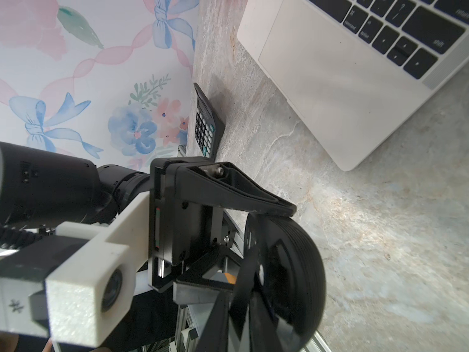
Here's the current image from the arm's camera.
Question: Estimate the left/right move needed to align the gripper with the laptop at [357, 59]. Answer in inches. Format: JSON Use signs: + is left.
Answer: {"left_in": -4.6}

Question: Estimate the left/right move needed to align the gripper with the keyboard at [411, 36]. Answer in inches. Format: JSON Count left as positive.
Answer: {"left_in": -5.6}

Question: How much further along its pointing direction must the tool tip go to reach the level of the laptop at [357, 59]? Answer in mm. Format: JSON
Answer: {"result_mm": 179}

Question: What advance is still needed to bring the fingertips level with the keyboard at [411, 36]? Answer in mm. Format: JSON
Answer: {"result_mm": 146}

